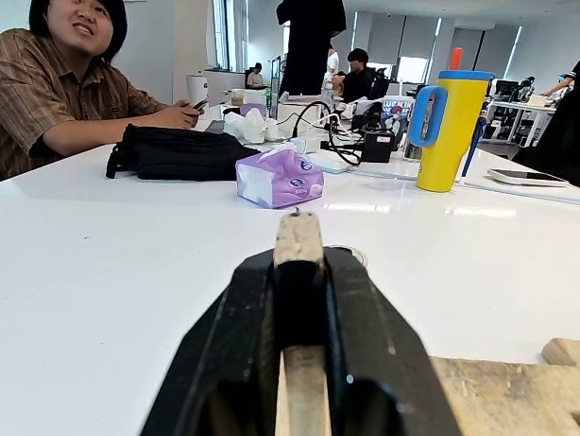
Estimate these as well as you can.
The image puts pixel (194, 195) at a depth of 0.442 meters.
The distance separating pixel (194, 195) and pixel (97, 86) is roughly 0.764 meters.
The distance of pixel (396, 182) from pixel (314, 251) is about 0.529 meters.
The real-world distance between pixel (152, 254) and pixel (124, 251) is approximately 0.031 meters.
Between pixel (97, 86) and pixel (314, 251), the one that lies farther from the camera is pixel (97, 86).
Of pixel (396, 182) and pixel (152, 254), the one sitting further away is pixel (396, 182).
